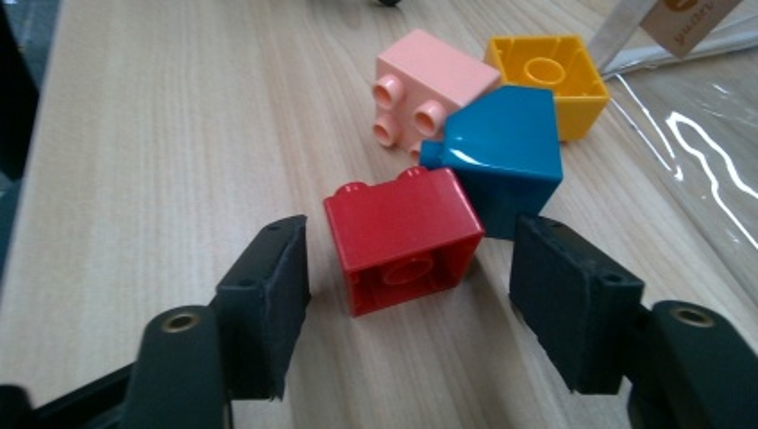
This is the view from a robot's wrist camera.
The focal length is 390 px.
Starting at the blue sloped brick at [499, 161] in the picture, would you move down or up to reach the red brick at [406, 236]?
down
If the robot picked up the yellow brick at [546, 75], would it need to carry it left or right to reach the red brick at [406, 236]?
left
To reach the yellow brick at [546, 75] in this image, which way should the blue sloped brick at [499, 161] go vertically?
up
